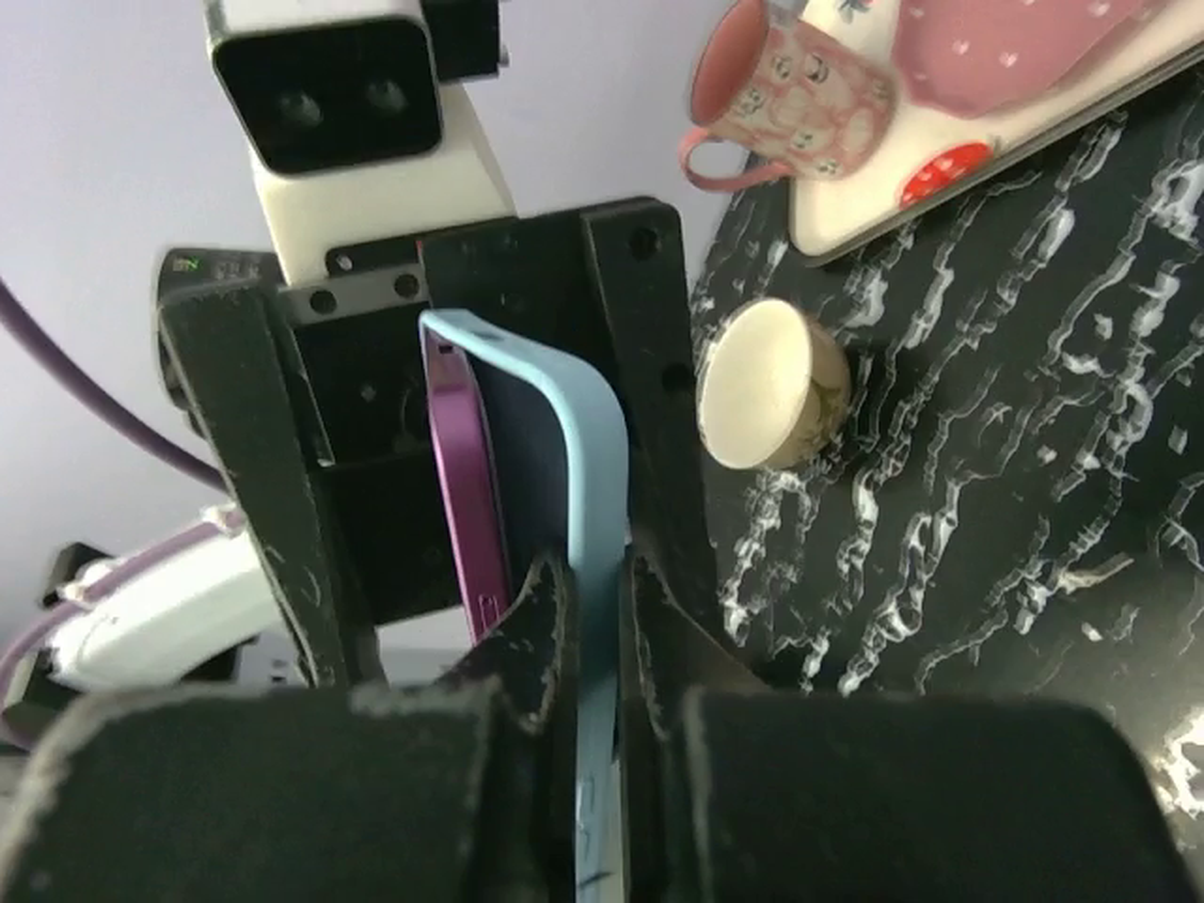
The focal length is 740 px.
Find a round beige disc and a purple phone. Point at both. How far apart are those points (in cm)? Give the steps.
Round beige disc: pixel (774, 386), depth ~ 51.3 cm
Purple phone: pixel (459, 473), depth ~ 13.0 cm
Gap in the image plane ~ 15.1 cm
Depth gap = 51.3 - 13.0 = 38.3 cm
Straight-line distance = sqrt(gap in the image plane**2 + depth gap**2) = sqrt(15.1**2 + 38.3**2) = 41.2 cm
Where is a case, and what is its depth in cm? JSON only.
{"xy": [565, 433], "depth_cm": 12.2}
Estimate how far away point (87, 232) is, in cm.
58.2
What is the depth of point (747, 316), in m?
0.523
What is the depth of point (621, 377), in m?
0.168
